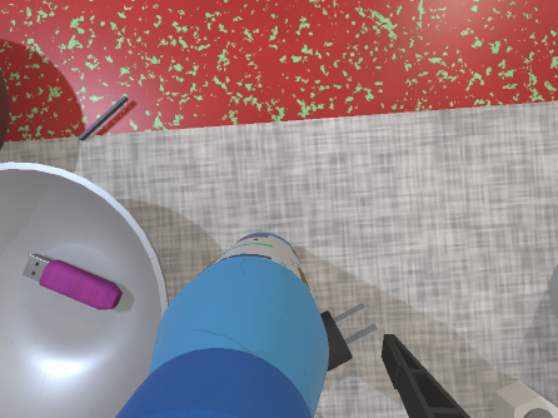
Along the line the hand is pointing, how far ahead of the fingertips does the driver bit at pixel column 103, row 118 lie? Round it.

The fingertips would draw even with the driver bit at pixel column 103, row 118 after a forward move of 4 centimeters.

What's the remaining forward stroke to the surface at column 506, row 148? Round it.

Projected onto the approach axis, the distance from the fingertips to the surface at column 506, row 148 comes to 5 centimeters.

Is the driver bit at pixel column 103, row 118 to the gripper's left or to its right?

Aligning the TCP with the driver bit at pixel column 103, row 118 requires a shift to the left.

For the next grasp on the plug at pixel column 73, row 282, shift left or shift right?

With respect to the fingers, the plug at pixel column 73, row 282 is located on the left.

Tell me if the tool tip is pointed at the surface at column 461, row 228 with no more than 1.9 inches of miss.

no

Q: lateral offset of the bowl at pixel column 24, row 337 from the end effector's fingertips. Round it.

The lateral shift required before the jaws line up with the bowl at pixel column 24, row 337 is 16 centimeters to the left.

